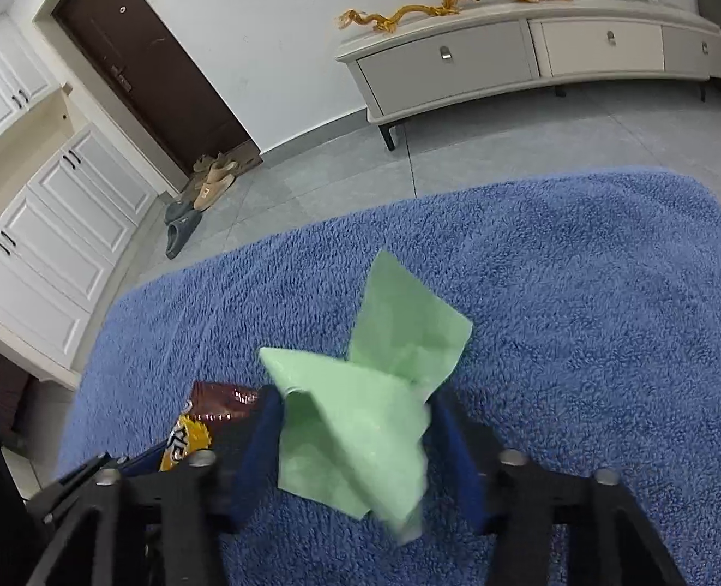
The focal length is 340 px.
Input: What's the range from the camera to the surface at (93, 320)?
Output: 148.3 centimetres
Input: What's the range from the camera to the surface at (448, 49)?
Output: 83.8 centimetres
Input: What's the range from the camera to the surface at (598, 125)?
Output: 82.0 centimetres
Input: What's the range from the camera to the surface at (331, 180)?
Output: 122.5 centimetres
